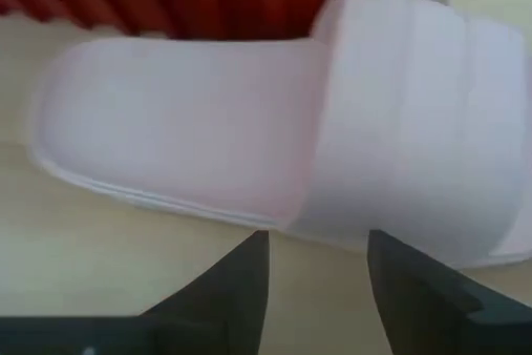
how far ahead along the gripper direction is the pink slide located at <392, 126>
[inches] 0.5
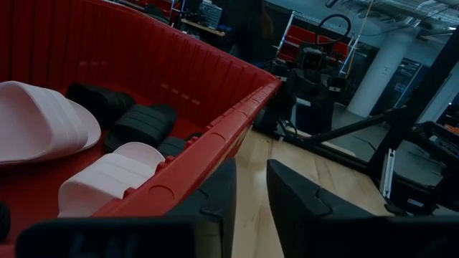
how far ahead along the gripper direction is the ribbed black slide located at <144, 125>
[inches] 10.7
